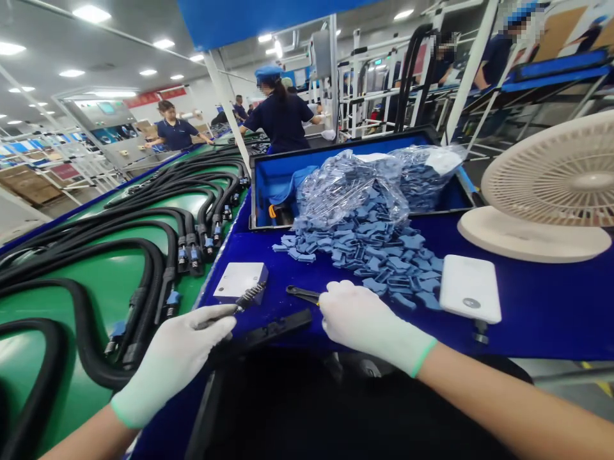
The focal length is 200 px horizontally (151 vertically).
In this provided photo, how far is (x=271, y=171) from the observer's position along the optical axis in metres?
0.881

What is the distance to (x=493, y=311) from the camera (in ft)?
1.192

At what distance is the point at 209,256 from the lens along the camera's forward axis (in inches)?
23.49

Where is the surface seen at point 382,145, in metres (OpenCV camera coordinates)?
(0.266, -0.412, 0.796)

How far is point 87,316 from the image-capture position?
450mm

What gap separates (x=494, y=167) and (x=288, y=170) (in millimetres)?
654

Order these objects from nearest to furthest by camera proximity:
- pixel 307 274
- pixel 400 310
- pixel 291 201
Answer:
pixel 400 310
pixel 307 274
pixel 291 201

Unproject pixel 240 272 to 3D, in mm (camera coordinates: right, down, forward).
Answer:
(-149, 124, 426)

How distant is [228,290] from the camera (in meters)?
0.392

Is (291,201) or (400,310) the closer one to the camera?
(400,310)

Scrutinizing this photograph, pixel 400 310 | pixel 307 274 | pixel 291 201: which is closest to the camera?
pixel 400 310

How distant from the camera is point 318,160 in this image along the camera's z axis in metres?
0.818

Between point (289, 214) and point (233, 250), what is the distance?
30.9 centimetres

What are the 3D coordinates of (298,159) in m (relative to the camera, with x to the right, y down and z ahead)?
(-0.039, -0.371, 0.804)

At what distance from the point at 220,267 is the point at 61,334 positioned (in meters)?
0.477

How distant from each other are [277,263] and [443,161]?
558mm

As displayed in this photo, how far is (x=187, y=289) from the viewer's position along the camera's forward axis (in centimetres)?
52.0

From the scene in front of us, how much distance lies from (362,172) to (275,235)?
32.2 centimetres

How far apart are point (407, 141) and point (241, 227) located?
2.366 ft

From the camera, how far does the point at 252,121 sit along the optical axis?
65.42 inches

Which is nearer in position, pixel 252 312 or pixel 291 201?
pixel 252 312

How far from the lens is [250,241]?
23.20 inches
